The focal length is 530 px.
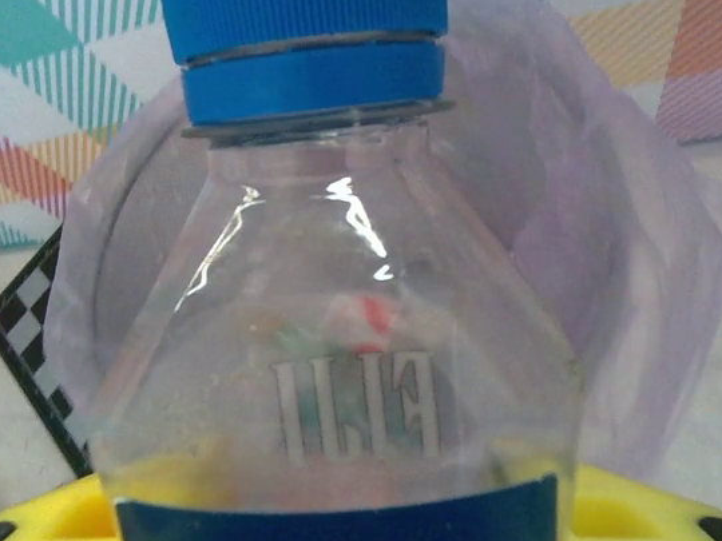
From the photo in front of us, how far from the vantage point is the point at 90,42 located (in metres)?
0.407

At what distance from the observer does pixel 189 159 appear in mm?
315

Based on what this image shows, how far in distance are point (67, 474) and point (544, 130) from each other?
0.591m

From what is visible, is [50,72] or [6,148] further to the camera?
[6,148]

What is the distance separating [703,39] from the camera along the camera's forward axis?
39.4 centimetres

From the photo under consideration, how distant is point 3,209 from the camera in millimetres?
664

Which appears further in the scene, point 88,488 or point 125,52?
point 125,52

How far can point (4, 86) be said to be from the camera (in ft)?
1.491

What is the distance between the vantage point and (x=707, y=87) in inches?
17.26

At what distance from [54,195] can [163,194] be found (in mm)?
413

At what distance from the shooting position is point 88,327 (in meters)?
0.256

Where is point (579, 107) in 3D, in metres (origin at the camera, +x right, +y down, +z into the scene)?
(0.087, -0.065, 0.211)

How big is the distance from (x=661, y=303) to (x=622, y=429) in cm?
5.6

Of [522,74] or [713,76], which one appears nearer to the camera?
[522,74]

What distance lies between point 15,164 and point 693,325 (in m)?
0.647

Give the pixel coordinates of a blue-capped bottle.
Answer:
(338, 346)

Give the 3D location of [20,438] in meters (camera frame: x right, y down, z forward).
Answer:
(-0.398, 0.197, 0.598)

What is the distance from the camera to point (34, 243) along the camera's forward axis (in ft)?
2.436
